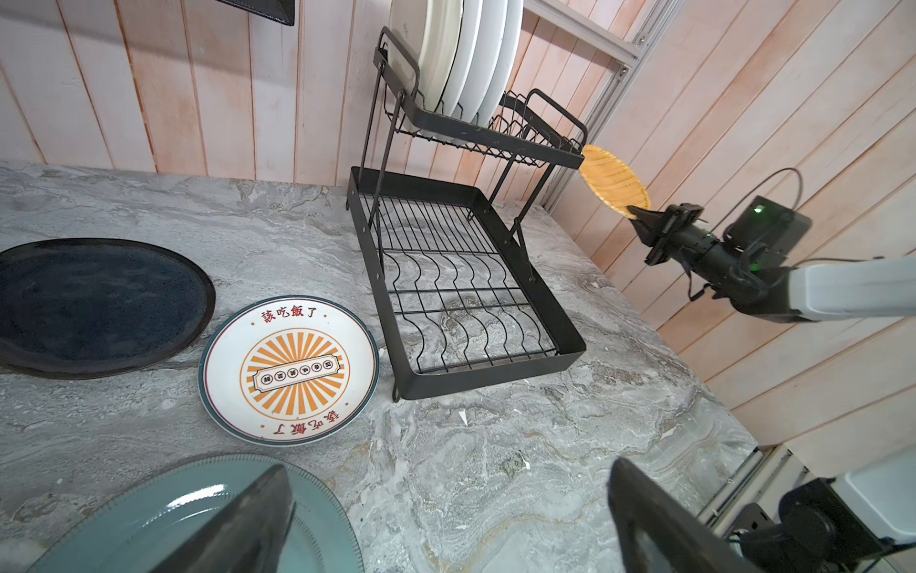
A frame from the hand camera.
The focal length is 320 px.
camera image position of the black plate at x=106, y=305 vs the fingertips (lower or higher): higher
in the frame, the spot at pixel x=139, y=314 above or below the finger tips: above
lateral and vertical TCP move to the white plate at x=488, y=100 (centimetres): right 4.9 and up 10.9
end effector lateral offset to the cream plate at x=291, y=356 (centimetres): left 17.9
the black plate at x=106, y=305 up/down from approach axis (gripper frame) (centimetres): down 6.9
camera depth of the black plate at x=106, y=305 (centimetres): 33.2
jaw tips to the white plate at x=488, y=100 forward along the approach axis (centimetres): 34.5
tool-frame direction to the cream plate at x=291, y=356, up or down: down
